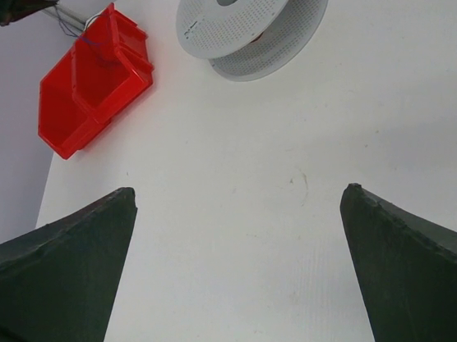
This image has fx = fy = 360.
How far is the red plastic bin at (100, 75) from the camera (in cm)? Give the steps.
True span ≈ 27.1 cm
Edges: (39, 136), (143, 32)
Span in pixels = √((143 − 39)² + (136 − 32)²) = 147 px
Distance from the camera = focal length × true span / span in pixels = 360 × 27.1 / 147 = 66.4 cm
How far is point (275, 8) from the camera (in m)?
0.379
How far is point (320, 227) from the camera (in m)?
0.346
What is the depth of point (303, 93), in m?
0.408
